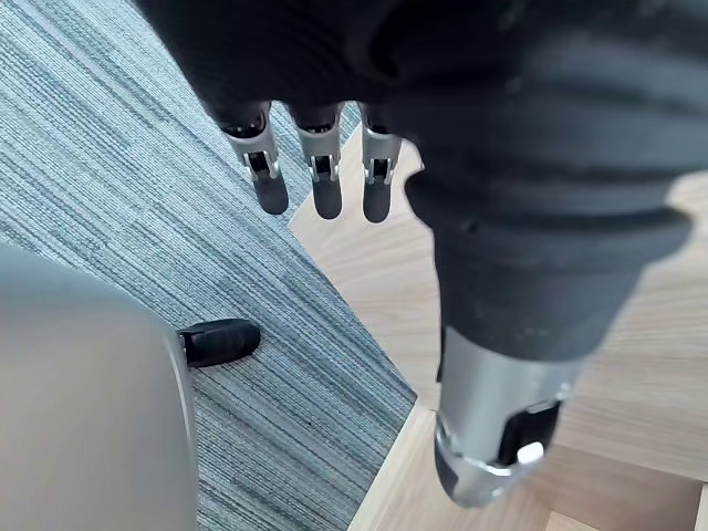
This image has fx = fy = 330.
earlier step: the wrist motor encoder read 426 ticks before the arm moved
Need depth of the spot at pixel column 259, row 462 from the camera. 54.3 centimetres
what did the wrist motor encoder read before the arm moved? it read 426 ticks.
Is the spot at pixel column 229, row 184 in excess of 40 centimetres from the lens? yes
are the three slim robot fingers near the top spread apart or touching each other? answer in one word apart
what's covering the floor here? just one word carpet
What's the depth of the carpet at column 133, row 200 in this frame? 53.5 centimetres
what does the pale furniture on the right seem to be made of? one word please wood
